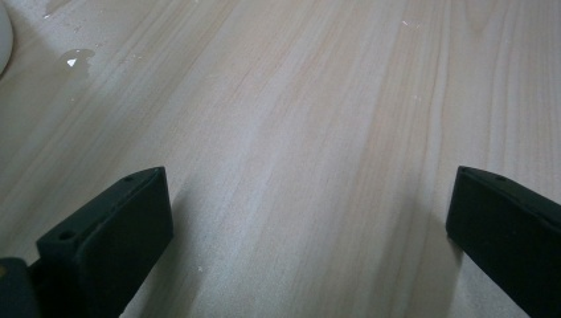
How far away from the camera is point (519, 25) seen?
144mm

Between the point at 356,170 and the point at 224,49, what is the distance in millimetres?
83

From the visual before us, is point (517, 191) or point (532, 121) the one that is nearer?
point (517, 191)

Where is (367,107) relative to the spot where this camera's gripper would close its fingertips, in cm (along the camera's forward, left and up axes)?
(0.7, -2.6, 2.8)

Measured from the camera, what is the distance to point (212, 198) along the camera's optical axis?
101mm

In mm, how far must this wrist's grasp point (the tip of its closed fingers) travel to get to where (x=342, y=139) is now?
20

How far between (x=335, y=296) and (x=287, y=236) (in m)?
0.023

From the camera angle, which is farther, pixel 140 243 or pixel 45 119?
pixel 45 119

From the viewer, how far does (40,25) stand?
5.55 inches

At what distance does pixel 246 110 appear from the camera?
119 millimetres

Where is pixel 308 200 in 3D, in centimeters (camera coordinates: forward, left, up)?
(10.1, -1.1, -1.5)

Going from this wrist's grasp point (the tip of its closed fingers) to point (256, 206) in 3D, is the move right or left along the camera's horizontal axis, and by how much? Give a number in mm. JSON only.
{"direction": "left", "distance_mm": 19}

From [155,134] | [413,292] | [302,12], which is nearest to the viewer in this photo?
[413,292]

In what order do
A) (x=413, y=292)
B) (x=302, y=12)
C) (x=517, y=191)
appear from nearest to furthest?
(x=517, y=191) < (x=413, y=292) < (x=302, y=12)

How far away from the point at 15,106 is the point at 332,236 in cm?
13.8

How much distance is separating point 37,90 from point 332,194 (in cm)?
13.2

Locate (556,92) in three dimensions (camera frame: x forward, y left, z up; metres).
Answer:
(0.124, -0.121, 0.029)

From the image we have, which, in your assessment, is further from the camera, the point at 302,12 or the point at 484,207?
the point at 302,12

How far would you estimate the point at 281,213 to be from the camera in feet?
0.324

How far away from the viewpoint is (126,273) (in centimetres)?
6.6

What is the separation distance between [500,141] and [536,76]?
4.4 centimetres

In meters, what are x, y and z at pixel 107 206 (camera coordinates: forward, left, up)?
(0.064, 0.038, -0.011)

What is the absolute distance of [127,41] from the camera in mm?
137

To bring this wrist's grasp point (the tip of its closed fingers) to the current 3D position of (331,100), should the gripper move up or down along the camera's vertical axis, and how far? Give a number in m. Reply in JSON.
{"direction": "up", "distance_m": 0.031}

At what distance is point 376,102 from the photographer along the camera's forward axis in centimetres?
12.1

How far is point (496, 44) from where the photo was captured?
0.138 metres

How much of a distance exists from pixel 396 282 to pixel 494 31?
0.136 metres
